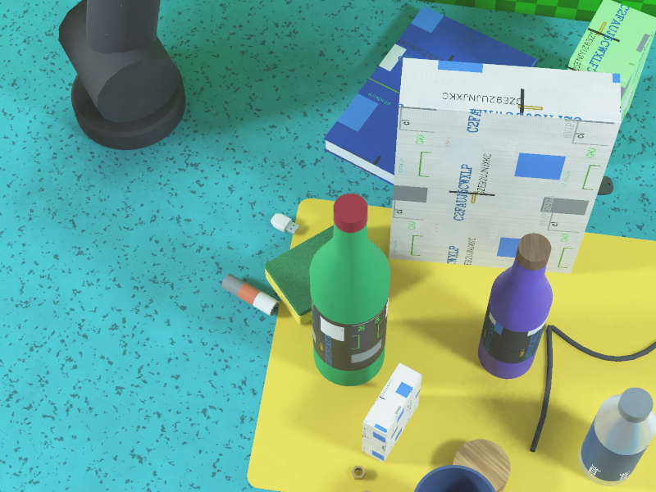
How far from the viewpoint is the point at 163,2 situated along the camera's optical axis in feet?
5.209

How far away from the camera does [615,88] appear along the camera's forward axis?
1.155 meters

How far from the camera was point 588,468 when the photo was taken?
4.130 ft

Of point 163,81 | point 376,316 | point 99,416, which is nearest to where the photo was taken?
point 376,316

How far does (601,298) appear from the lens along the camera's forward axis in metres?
1.374

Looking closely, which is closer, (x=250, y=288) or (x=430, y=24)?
(x=250, y=288)

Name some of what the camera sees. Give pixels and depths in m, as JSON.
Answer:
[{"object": "cylinder", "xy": [485, 461], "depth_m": 1.256}, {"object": "bottle", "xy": [349, 298], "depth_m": 1.158}]

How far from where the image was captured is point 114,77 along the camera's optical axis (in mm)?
1363

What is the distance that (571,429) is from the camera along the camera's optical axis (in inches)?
51.18

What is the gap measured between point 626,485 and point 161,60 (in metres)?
0.668

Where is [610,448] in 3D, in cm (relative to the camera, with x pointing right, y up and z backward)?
(26.7, -19.1, -118.8)

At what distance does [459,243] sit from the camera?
4.450ft

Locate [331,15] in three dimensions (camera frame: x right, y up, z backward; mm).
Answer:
(5, 288, -1574)

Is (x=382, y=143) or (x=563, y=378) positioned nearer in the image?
(x=563, y=378)

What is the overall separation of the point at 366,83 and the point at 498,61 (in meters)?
0.162

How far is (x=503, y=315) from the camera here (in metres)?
1.212

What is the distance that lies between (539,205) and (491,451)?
253 millimetres

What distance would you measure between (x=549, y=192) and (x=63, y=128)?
0.595 m
